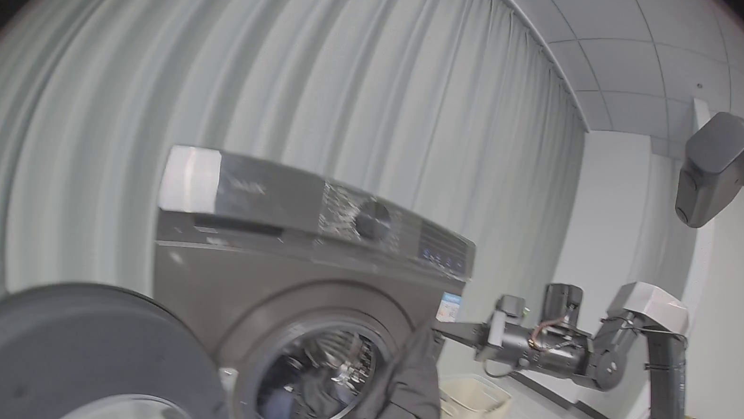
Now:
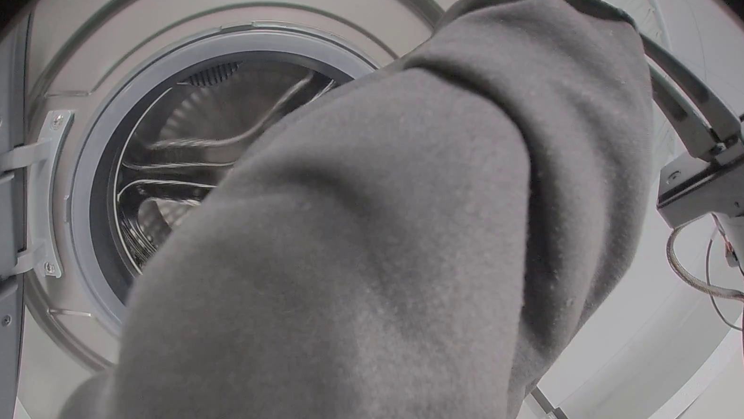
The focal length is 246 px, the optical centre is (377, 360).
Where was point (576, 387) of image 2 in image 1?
hidden
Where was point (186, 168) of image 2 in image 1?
hidden
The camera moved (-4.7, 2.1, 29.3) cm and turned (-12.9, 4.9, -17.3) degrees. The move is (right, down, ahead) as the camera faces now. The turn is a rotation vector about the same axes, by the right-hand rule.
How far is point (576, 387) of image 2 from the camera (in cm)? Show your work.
In image 1: hidden, so can't triangulate
Depth ~ 178.6 cm
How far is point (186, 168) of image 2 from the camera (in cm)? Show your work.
In image 1: hidden, so can't triangulate
Depth ~ 27.1 cm
